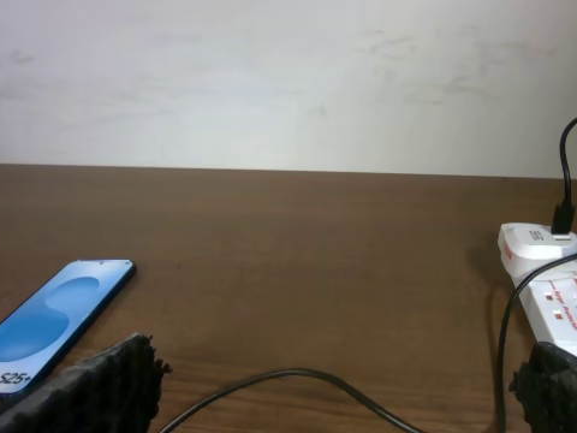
What's the remaining forward stroke to the phone?
(A) 266 millimetres
(B) 158 millimetres
(C) 94 millimetres
Answer: B
On which side, left or right, of the fingers is the phone?
(A) right
(B) left
Answer: B
What's the horizontal offset of the white adapter from the tool tip in this view?
(A) right: 180 millimetres
(B) left: 180 millimetres
Answer: A
